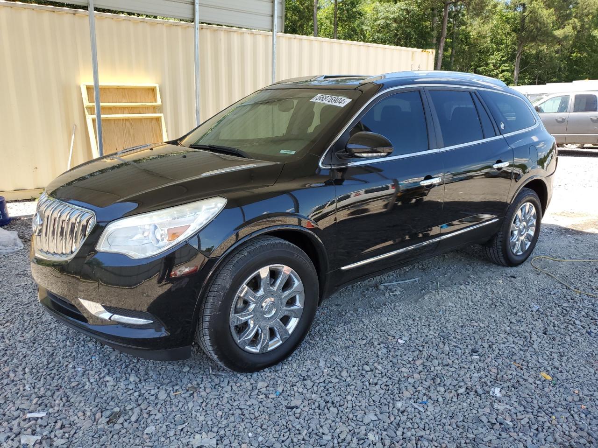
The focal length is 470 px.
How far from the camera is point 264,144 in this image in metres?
3.46

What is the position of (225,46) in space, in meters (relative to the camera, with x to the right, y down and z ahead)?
(-1.34, -3.24, 8.65)

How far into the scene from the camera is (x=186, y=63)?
27.3 feet

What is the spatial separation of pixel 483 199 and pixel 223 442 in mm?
2997

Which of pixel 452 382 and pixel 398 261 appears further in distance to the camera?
pixel 398 261

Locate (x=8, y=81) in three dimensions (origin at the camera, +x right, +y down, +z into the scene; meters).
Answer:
(-4.25, -2.08, 6.94)

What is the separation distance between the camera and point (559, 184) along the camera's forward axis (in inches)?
378

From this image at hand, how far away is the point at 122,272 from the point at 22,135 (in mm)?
5966

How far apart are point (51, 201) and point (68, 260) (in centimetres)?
53

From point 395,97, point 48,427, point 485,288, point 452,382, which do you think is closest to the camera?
point 48,427

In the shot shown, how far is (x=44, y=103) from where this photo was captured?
23.8 feet

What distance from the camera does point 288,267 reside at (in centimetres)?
288

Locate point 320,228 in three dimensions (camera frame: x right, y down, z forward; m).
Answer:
(0.13, 0.03, 3.00)

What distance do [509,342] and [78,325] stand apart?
2.83 meters

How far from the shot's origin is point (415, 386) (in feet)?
9.31

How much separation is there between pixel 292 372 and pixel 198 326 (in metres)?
0.70

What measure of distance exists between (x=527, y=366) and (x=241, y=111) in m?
2.94

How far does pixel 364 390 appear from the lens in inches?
110

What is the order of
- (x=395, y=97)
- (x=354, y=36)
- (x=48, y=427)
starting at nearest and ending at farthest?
(x=48, y=427) < (x=395, y=97) < (x=354, y=36)

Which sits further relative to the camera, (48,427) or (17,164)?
(17,164)

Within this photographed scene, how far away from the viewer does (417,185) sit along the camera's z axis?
139 inches

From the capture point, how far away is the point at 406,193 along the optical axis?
3.47m

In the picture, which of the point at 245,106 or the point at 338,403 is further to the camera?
the point at 245,106
